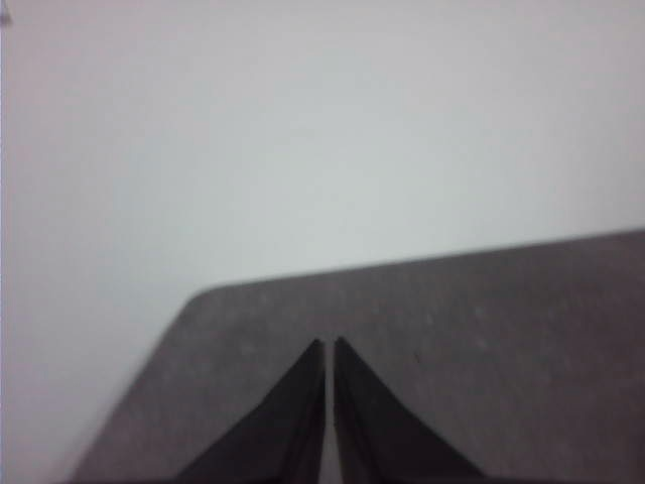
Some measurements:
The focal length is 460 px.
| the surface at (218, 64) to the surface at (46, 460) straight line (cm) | 83.0 |
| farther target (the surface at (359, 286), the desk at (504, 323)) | surface at (359, 286) |
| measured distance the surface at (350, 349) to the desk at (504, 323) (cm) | 51.0 |
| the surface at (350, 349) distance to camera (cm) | 11.4 |
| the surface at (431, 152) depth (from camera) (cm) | 71.7 |
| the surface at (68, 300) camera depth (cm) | 78.8 |
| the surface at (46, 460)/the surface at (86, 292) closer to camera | surface at (86, 292) |
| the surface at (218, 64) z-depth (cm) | 66.9 |
